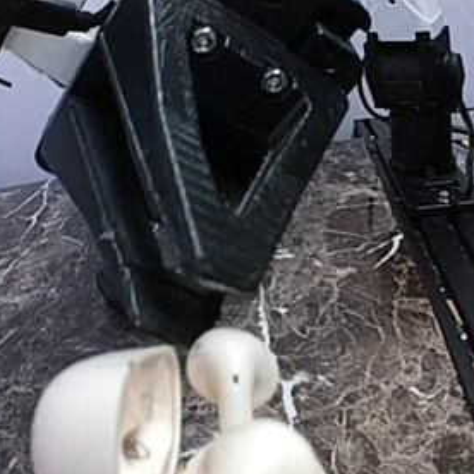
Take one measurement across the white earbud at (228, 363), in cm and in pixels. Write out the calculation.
Physical size ≈ 1.6 cm
Endpoints: (207, 331), (256, 406)
Size in pixels = sqrt((256 - 207)^2 + (406 - 331)^2) = 90 px
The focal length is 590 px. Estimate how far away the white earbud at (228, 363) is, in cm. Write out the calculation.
Depth = focal length * physical size / size in pixels = 590 * 1.6 / 90 = 10.5 cm
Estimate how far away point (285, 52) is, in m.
0.156
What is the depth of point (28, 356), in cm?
40.2
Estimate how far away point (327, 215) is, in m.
0.532
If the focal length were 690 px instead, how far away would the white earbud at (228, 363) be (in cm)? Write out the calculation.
Depth = focal length * physical size / size in pixels = 690 * 1.6 / 90 = 12.3 cm
